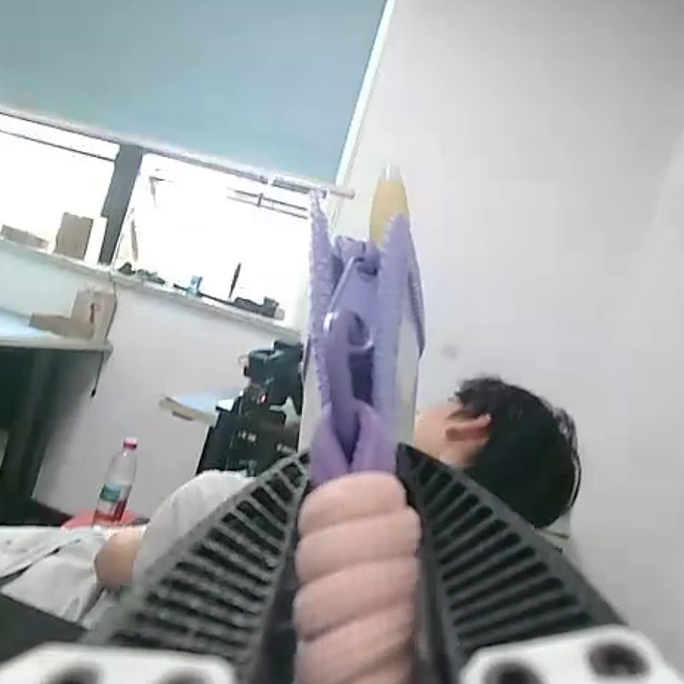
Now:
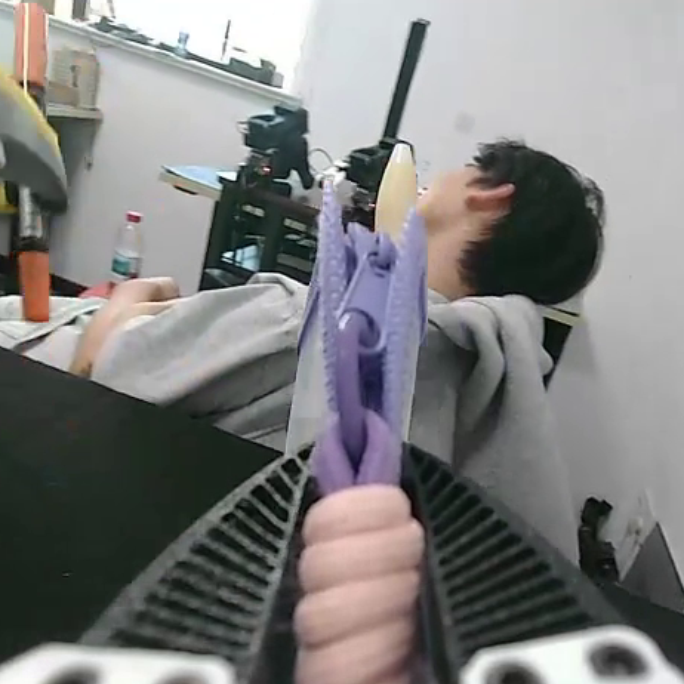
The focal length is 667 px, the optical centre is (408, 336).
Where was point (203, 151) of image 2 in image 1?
[204, 382]
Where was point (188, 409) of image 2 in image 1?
hidden
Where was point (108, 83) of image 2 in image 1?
[122, 319]
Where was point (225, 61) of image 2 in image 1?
[232, 299]
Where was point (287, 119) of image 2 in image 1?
[286, 352]
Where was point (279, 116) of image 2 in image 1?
[278, 350]
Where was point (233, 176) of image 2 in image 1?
[229, 406]
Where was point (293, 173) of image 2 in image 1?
[289, 400]
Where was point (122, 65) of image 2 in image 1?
[137, 304]
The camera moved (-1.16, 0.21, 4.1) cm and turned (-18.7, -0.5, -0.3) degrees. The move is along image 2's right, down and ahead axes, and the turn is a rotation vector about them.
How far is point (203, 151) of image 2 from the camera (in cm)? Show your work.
Same point in image 1: (204, 382)
Lens distortion: small
Without the rotation = (204, 382) rotated by (18.7, 0.5, 0.3) degrees = (204, 159)
Shift in y = 159 - 151 = 8 px, too small to triangulate
Depth ≈ 203.1 cm
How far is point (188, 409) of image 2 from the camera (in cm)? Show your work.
Same point in image 1: hidden, so can't triangulate
Depth ≈ 63.4 cm
